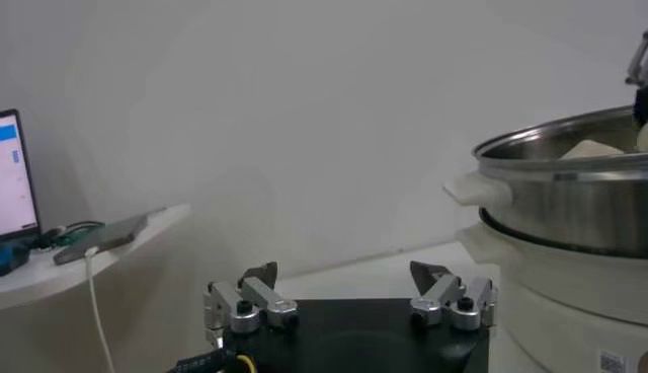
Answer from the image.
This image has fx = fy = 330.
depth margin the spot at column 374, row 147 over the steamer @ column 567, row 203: 41.8 cm
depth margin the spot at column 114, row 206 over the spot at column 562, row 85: 10.2 cm
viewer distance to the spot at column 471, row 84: 63.2 cm
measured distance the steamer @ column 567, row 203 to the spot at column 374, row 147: 43.7 cm
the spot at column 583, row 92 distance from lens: 62.2 cm
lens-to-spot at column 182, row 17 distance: 64.7 cm
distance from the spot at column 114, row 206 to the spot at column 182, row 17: 42.2 cm
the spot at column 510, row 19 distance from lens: 60.7 cm
